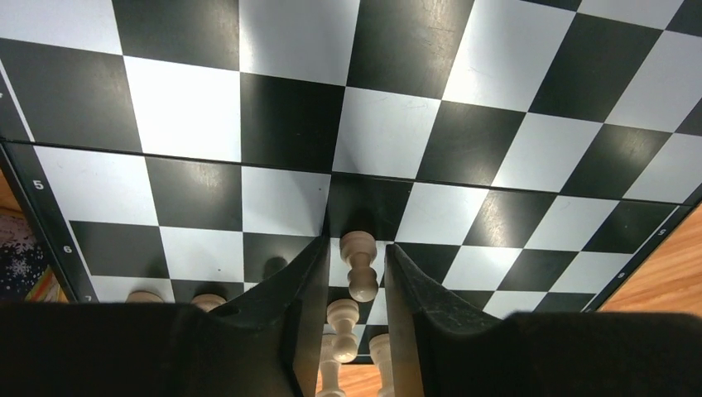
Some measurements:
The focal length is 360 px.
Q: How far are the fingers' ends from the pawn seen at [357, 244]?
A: I'd put it at 0.004 m.
